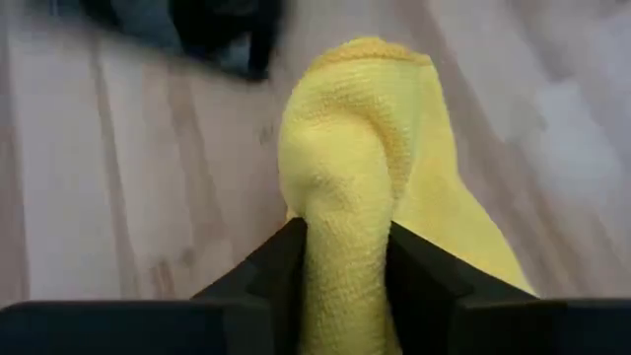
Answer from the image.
The horizontal and vertical correction to target the bright yellow microfiber cloth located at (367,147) is 6 millimeters right and 30 millimeters up.
The distance from the camera to the bright yellow microfiber cloth is 97 millimeters.
